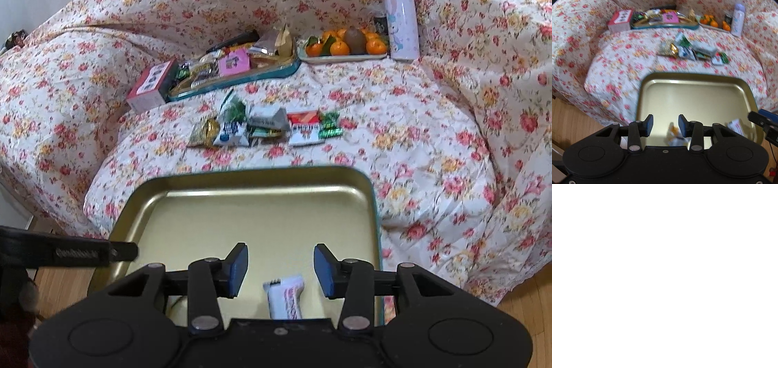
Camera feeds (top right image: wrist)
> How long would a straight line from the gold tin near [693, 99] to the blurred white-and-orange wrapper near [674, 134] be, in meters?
0.098 m
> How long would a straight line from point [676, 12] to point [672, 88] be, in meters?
0.382 m
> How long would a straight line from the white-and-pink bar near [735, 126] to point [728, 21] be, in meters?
0.548 m
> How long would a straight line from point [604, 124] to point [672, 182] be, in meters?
0.644 m
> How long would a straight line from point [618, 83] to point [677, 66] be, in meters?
0.176 m
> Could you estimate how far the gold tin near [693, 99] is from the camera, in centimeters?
25.3 cm
